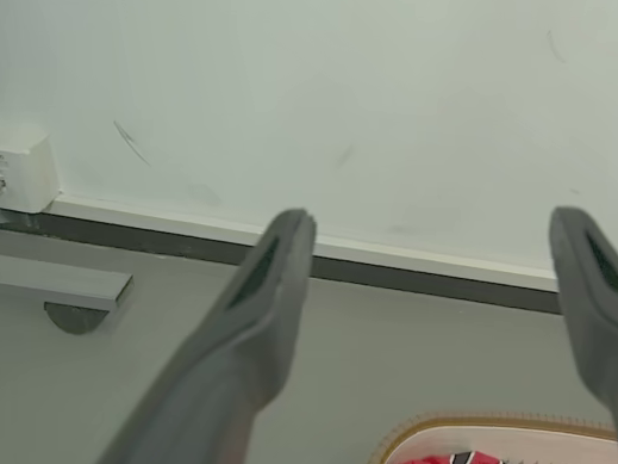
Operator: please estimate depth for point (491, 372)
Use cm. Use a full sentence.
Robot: The picture puts point (491, 372) at a depth of 68.3 centimeters.
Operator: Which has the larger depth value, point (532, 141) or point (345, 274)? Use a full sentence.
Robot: Of point (532, 141) and point (345, 274), the one sitting further away is point (345, 274).
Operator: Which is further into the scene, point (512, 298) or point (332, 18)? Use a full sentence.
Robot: Comparing point (332, 18) and point (512, 298), the more distant object is point (512, 298).
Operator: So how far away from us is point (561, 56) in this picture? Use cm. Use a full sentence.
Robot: Measured from the camera, point (561, 56) is 55.0 centimeters away.
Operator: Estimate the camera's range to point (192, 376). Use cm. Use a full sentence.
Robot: Looking through the camera, point (192, 376) is about 7.6 centimeters away.
